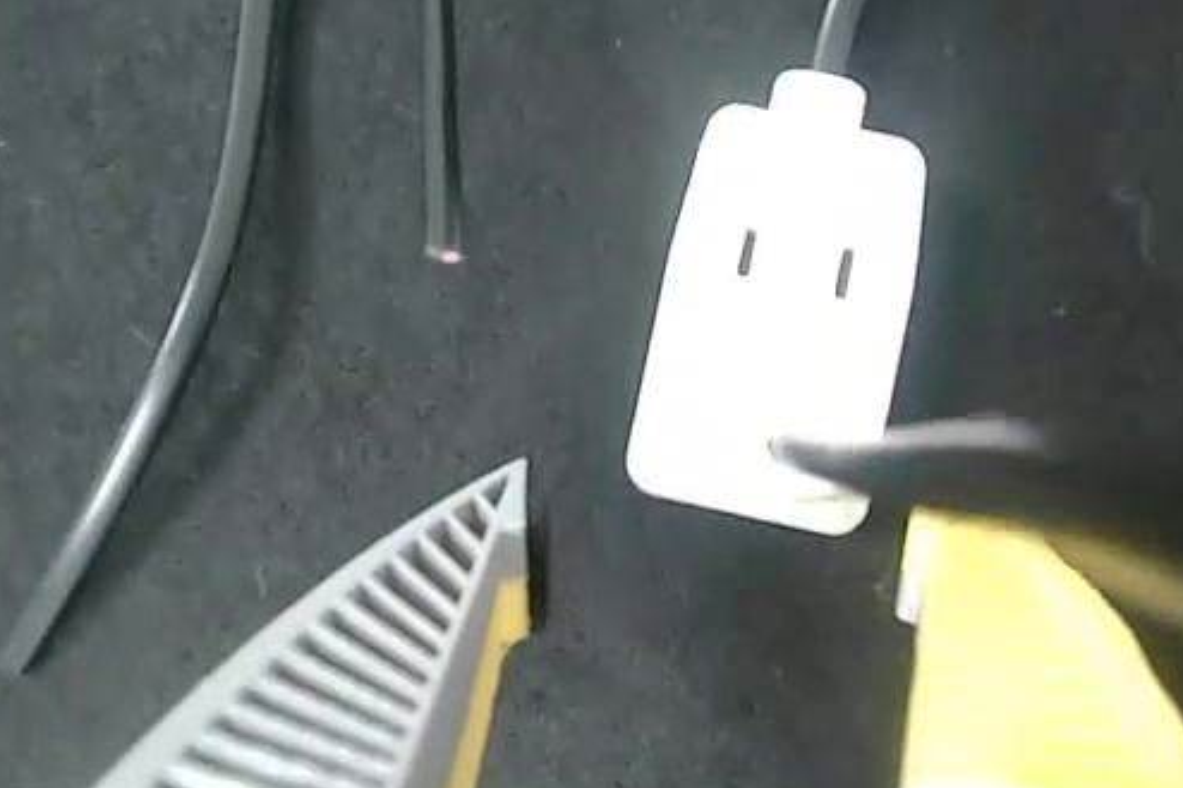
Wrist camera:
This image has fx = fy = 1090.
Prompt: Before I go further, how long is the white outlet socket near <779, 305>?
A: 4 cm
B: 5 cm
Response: B

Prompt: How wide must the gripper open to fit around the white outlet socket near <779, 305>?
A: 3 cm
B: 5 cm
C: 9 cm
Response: A

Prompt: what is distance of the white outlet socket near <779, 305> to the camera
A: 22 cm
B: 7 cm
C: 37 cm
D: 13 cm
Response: D

